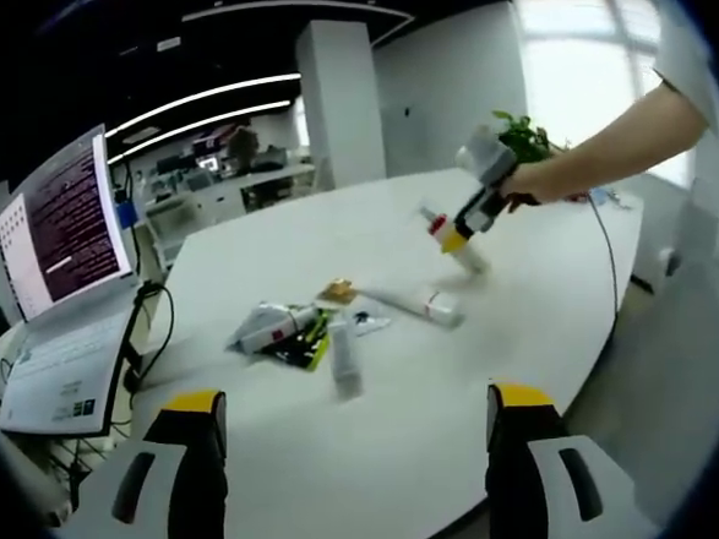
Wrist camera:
The picture puts the point at (456, 237) at a depth of 376 millimeters.
Measured from the camera, the point at (497, 77) is 1863 millimeters away.
Of the point at (251, 461) and the point at (379, 350), the more remote from the camera is the point at (379, 350).
Along the camera's viewing axis, the point at (317, 205) is 1003 millimeters out.
The estimated depth of the point at (260, 238) from the camera is 758 millimeters.
Seen from the camera, the point at (306, 294) lies at a depth of 460 millimeters.
